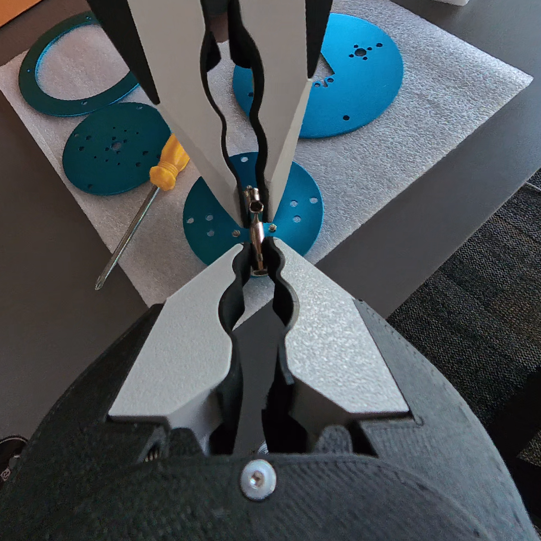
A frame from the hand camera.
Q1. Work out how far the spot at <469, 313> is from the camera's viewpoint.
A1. 32.6 inches

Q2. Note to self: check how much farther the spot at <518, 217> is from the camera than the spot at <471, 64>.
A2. 27.4 inches

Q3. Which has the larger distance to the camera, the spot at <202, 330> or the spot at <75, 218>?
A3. the spot at <75, 218>

